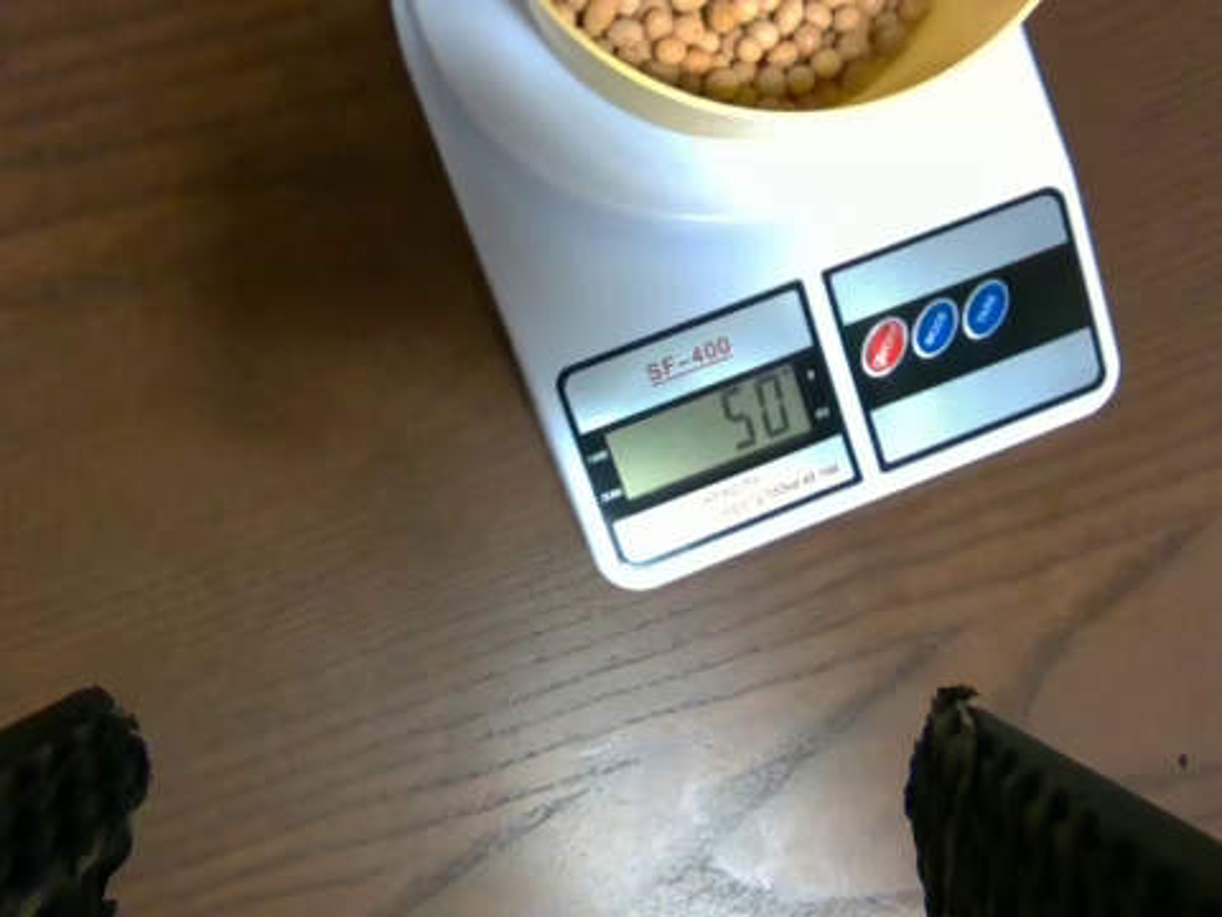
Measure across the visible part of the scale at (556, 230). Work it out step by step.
Actual size ~ 15.2 cm
Opposite edges: (497, 304), (1048, 98)
Size in the image = sqrt((1048 - 497)**2 + (304 - 98)**2) = 588 px
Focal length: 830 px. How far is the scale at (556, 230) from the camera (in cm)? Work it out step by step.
Distance = focal length * actual size / size in the image = 830 * 15.2 / 588 = 21.5 cm
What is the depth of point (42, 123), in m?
0.22
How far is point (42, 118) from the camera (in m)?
0.22
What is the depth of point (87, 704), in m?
0.09
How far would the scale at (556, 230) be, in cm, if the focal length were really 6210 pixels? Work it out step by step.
Distance = focal length * actual size / size in the image = 6210 * 15.2 / 588 = 160.5 cm
